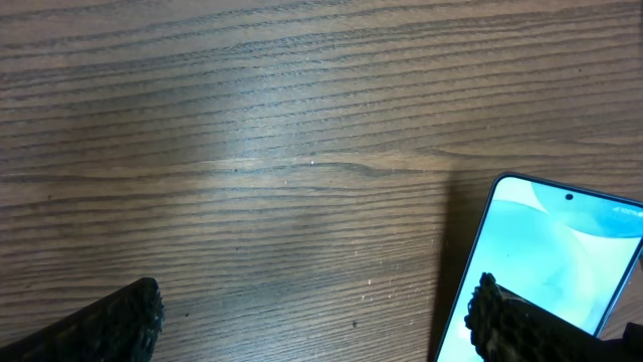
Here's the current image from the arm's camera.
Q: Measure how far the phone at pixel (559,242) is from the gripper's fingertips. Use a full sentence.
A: The distance separating the phone from the fingertips is 6.6 inches.
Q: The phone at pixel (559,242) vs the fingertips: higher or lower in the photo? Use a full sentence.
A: In the photo, the phone at pixel (559,242) appears higher than the fingertips.
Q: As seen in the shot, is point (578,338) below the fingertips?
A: Yes.
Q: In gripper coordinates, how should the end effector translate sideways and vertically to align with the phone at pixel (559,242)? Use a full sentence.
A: To center the phone at pixel (559,242) on the tool axis, the gripper moves 5.5 inches to the right and 1.7 inches down.
